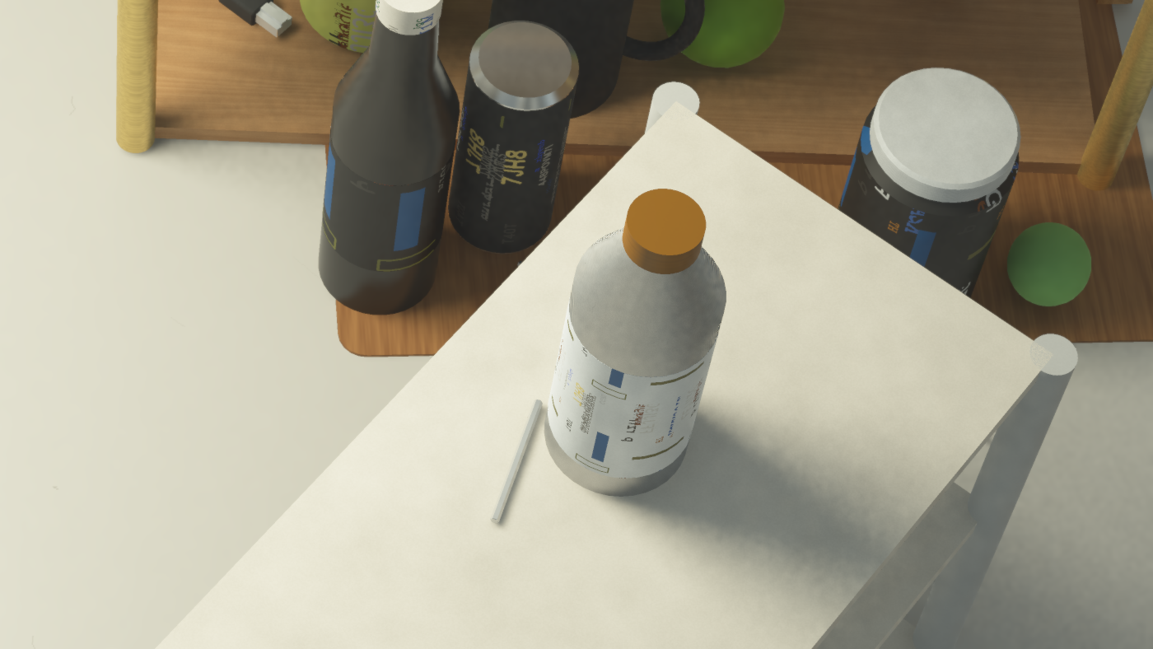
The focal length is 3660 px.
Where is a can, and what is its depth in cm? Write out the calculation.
Position in the image: (512, 136)
Opposite edges: (458, 129), (564, 145)
Size in the image = √((564 - 458)² + (145 - 129)²) = 107 px
Actual size ≈ 5.2 cm
Distance from the camera = focal length × actual size / size in the image = 3660 × 5.2 / 107 = 177.9 cm
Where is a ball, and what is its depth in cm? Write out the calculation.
Position in the image: (1049, 263)
Opposite edges: (1007, 264), (1090, 264)
Size in the image = 1090 - 1007 = 83 px
Actual size ≈ 4.2 cm
Distance from the camera = focal length × actual size / size in the image = 3660 × 4.2 / 83 = 185.2 cm
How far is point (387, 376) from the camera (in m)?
1.815
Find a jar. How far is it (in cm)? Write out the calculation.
Position in the image: (935, 170)
Opposite edges: (857, 143), (1007, 199)
Size in the image = √((1007 - 857)² + (199 - 143)²) = 160 px
Actual size ≈ 7.7 cm
Distance from the camera = focal length × actual size / size in the image = 3660 × 7.7 / 160 = 176.1 cm
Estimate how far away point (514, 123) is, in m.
1.759
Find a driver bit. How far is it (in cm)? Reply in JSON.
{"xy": [515, 461], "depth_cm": 147.9}
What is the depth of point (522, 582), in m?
1.454
